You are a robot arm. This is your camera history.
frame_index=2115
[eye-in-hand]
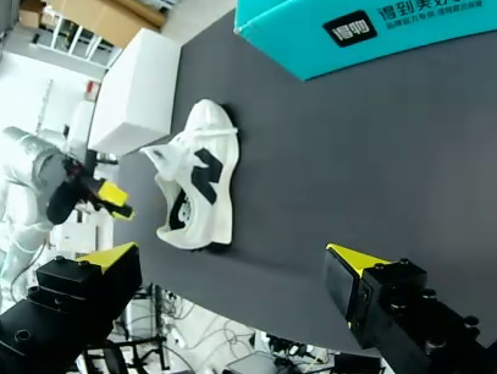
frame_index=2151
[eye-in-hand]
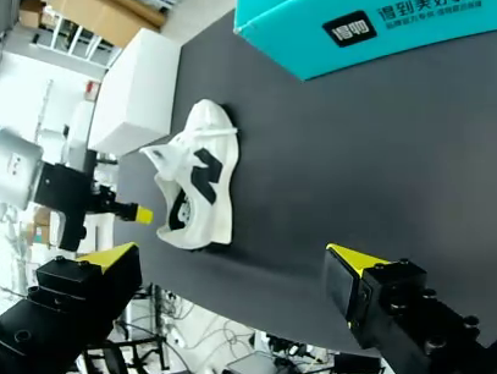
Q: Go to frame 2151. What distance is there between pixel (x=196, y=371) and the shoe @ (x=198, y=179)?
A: 187.4 cm.
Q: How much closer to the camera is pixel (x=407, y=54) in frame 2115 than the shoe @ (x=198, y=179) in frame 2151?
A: 16.0 cm.
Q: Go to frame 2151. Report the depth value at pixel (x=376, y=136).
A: 30.4 cm.
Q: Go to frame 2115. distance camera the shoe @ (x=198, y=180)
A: 43.1 cm.
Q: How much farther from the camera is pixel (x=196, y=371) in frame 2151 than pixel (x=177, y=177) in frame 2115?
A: 117.4 cm.
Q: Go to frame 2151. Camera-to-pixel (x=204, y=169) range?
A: 44.2 cm.
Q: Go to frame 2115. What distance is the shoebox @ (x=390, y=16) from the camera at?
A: 21.5 cm.
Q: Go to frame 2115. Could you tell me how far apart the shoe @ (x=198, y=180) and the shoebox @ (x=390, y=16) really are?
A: 37.6 cm.
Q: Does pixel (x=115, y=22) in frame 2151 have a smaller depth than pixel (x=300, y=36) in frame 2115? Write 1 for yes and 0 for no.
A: 0
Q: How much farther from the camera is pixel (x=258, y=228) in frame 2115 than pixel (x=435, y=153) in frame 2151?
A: 17.4 cm.
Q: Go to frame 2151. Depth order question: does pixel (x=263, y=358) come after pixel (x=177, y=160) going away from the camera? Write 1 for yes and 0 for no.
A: 1
